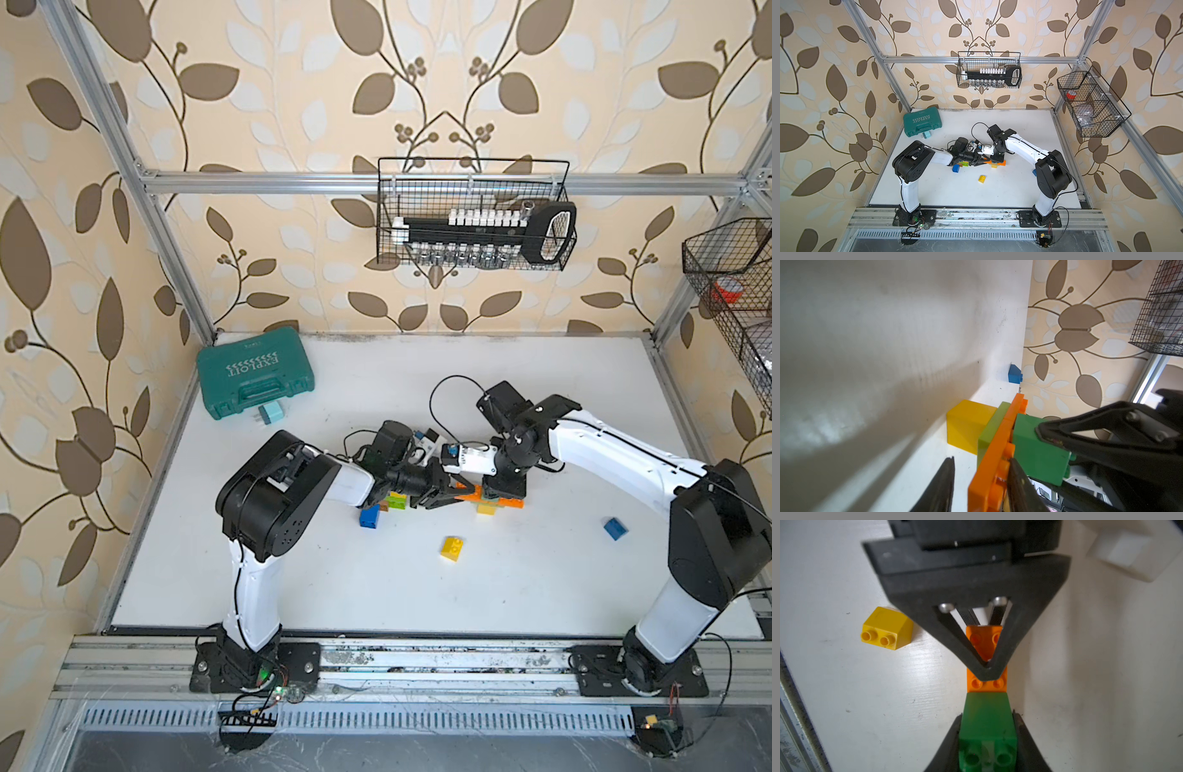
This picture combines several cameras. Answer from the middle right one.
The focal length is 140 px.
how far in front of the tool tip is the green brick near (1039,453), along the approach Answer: Close to 0.7 cm.
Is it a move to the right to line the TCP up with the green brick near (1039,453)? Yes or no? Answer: yes
